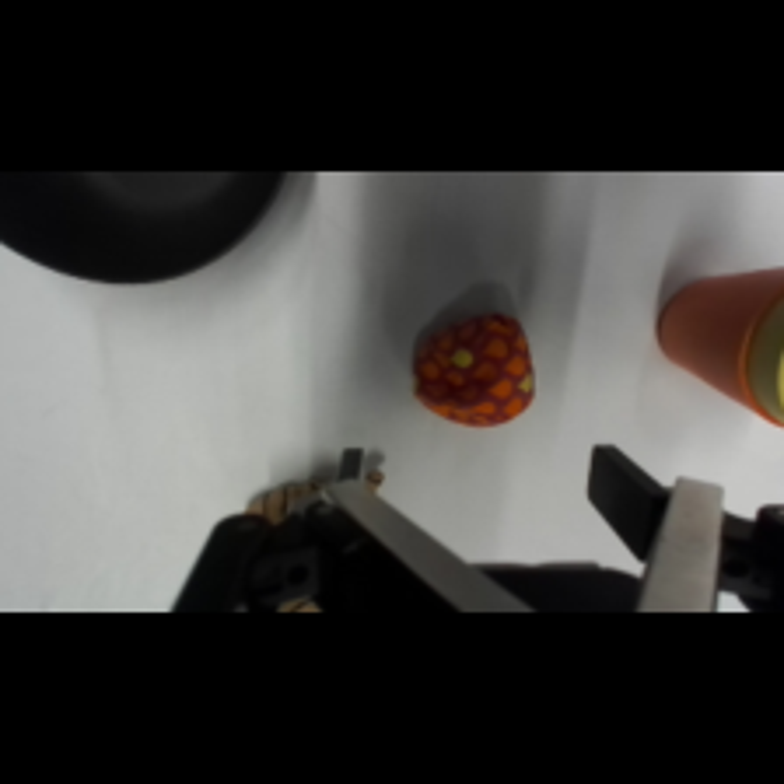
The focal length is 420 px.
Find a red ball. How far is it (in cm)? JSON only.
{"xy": [474, 369], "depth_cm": 23.7}
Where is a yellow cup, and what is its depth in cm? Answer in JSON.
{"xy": [726, 337], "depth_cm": 21.2}
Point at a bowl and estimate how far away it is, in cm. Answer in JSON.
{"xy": [131, 225], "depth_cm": 24.1}
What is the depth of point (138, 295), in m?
0.263
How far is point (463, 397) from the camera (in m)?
0.240
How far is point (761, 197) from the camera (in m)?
0.254
